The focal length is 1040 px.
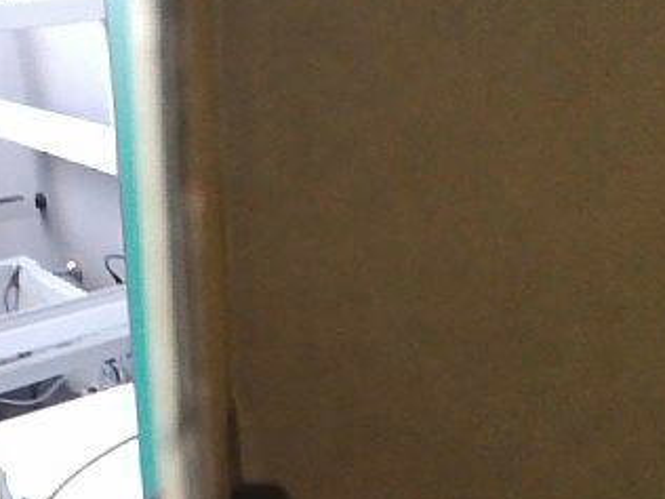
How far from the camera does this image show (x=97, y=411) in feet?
6.642

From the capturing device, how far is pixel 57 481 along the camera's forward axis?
179.8 cm

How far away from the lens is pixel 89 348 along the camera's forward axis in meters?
2.958

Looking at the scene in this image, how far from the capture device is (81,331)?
2.943 meters
